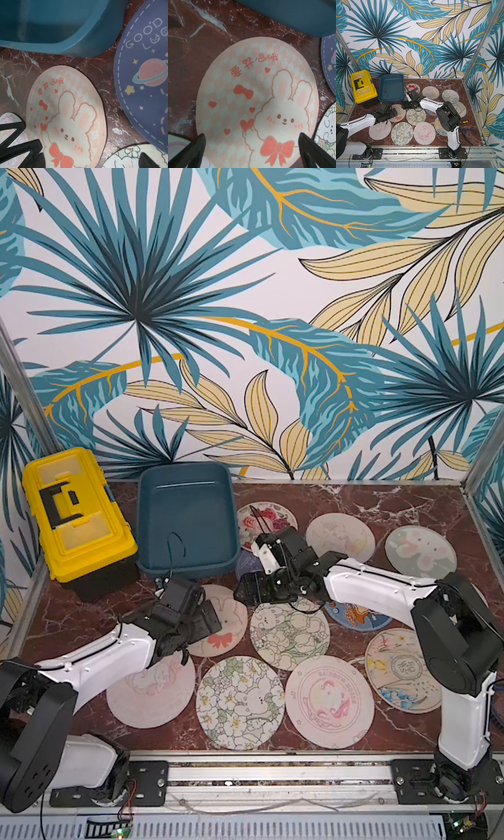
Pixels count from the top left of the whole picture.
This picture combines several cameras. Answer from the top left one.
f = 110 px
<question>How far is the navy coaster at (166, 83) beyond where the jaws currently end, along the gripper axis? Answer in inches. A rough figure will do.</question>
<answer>Roughly 2 in</answer>
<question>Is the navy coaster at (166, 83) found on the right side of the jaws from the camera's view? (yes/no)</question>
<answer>Yes</answer>
